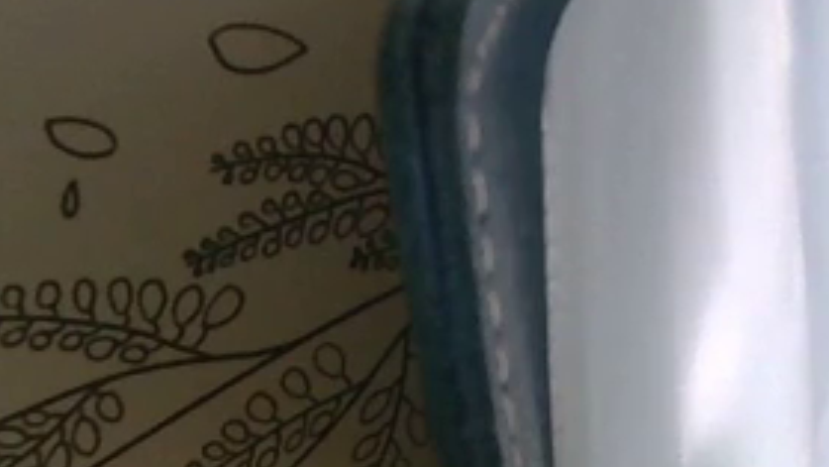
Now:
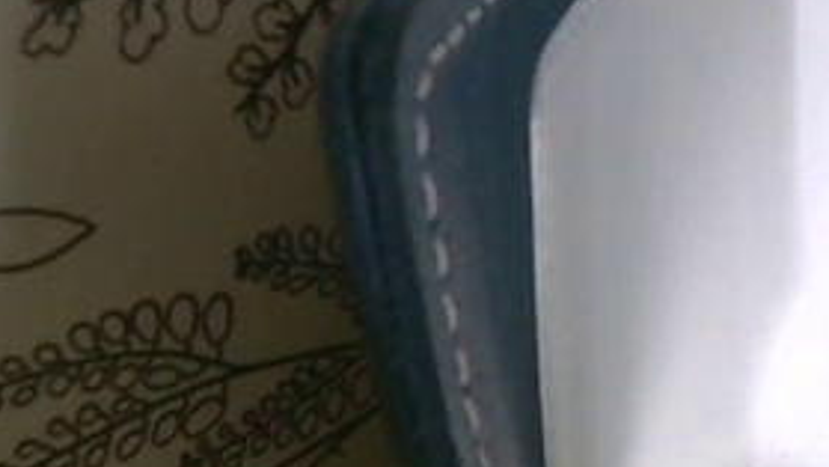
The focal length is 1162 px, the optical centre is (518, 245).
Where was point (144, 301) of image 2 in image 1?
[336, 115]
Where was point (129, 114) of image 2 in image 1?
out of view
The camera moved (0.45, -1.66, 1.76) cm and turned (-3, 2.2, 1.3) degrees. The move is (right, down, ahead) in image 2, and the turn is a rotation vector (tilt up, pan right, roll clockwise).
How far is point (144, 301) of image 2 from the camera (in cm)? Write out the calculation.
Match in image 1: (336, 115)
Lens distortion: small
Without the rotation = (336, 115) rotated by (3, -2.2, -1.3) degrees = (285, 57)
Parallax in y = 57 - 301 = -244 px
Pixels from centre = 57 - 245 = -188 px
Depth = (focal length * move down - pixels from centre * move ahead) / parallax = (1162 * (-1.66) - (-188) * 1.76) / (-244) = (-1928.92 - (-330.88)) / (-244) = -1598.04 / (-244) = 6.5 cm
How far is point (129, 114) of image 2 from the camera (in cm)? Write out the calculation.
Match in image 1: out of view, so can't triangulate
Depth by eye ~ 6.1 cm
